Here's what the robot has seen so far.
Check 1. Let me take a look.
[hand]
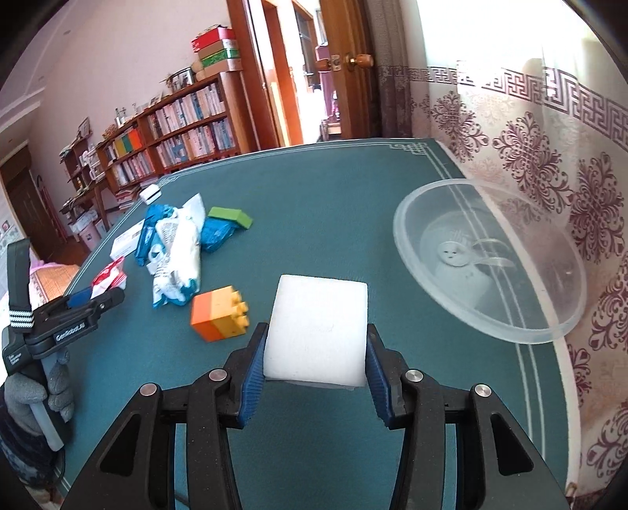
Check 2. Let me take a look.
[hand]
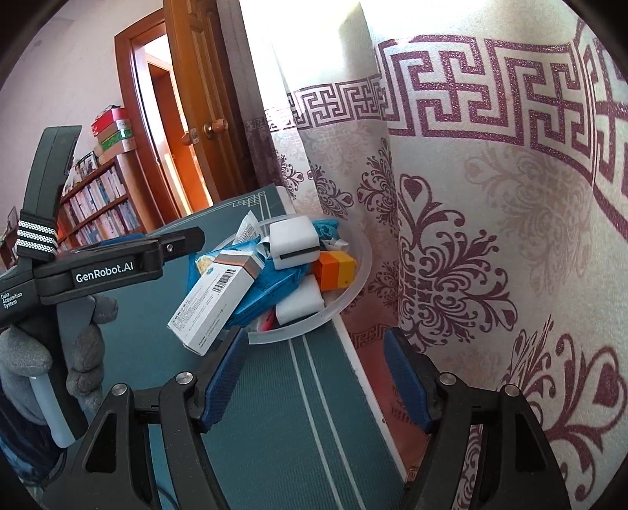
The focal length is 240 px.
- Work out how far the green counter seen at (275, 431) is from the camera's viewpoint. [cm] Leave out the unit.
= 16.1
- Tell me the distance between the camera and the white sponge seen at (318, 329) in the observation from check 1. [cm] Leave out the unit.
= 10.3
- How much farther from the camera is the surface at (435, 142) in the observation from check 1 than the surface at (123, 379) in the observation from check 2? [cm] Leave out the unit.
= 22.9
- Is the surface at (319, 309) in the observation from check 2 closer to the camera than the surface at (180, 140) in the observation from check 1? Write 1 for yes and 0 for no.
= 1
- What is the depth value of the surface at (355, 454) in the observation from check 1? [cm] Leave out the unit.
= 11.9
